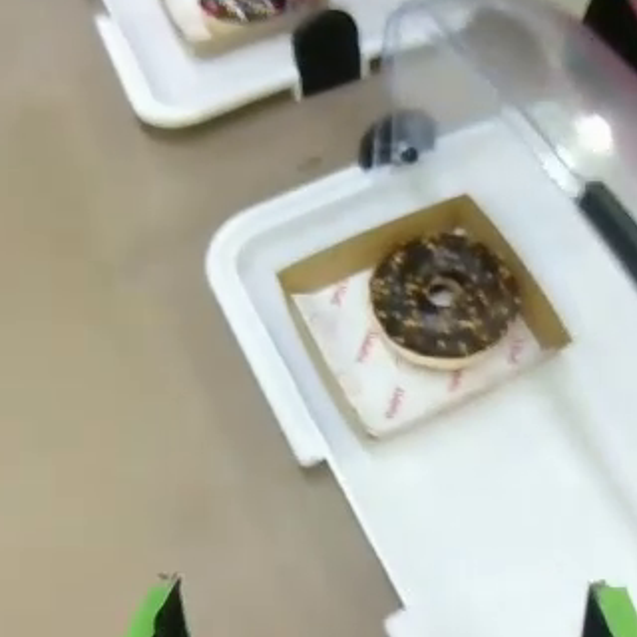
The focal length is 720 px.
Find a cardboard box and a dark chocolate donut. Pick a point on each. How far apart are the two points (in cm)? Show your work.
Cardboard box: pixel (323, 277), depth ~ 46.5 cm
Dark chocolate donut: pixel (442, 293), depth ~ 44.7 cm
Offset in the image plane ~ 7.7 cm
Depth offset = 46.5 - 44.7 = 1.8 cm
Straight-line distance = sqrt(offset in the image plane**2 + depth offset**2) = sqrt(7.7**2 + 1.8**2) = 7.9 cm
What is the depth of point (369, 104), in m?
0.545
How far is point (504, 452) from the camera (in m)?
0.434
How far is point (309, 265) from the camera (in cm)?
45.3
